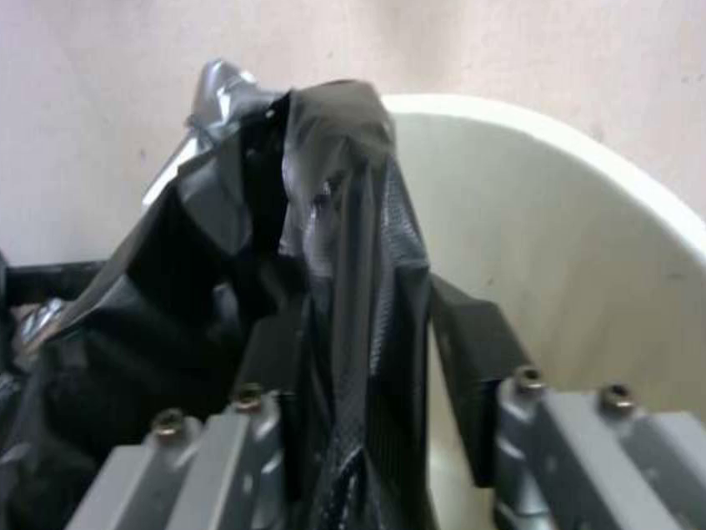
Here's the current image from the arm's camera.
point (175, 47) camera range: 14.5 in
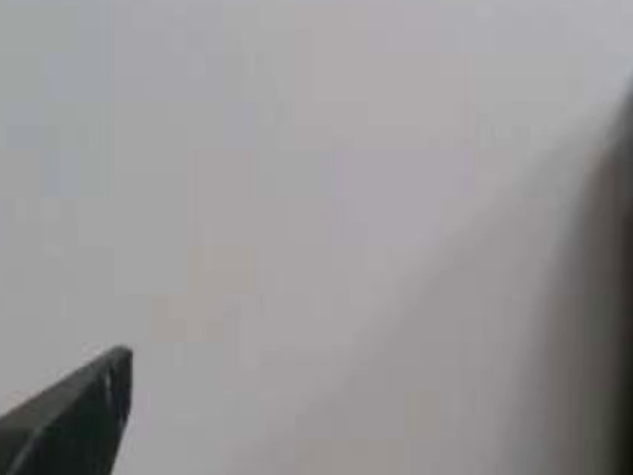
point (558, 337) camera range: 15.9 in
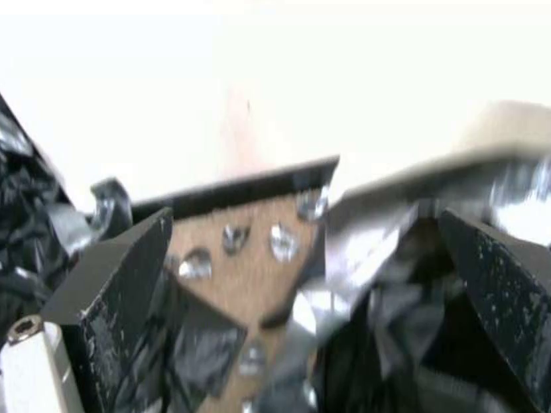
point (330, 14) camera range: 18.2 in
